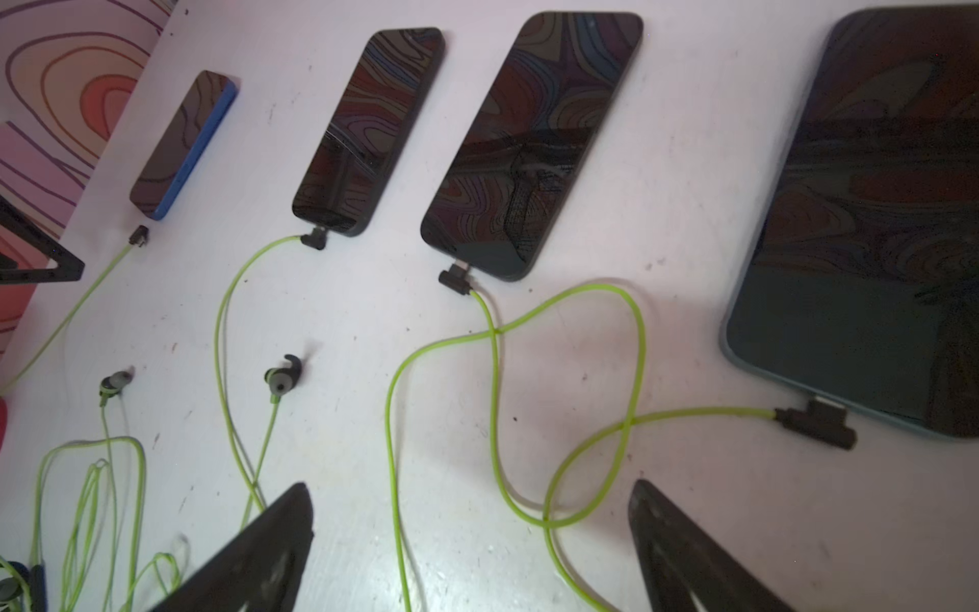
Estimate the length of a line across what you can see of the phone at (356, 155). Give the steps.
True size ≈ 15.2 cm
Edge pixels: (323, 227), (416, 28)
Apparent size = √((416 − 323)² + (227 − 28)²) = 220 px
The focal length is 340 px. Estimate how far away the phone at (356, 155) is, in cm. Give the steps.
Distance = focal length × true size / apparent size = 340 × 15.2 / 220 = 23.5 cm
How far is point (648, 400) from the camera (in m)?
0.14
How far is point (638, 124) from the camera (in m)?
0.18
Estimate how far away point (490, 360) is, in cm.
17.2
